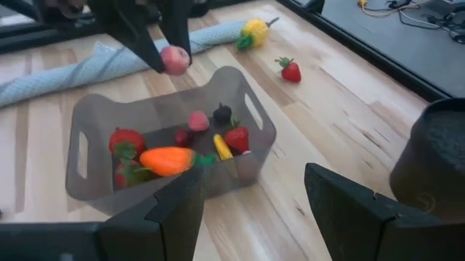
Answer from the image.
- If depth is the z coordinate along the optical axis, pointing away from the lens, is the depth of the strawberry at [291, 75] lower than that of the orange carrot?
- no
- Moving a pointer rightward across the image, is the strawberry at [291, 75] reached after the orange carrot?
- yes
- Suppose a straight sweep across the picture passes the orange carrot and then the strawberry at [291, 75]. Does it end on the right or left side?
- right
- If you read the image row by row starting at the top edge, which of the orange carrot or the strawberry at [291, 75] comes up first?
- the strawberry
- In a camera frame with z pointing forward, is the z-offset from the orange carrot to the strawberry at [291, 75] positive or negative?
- positive
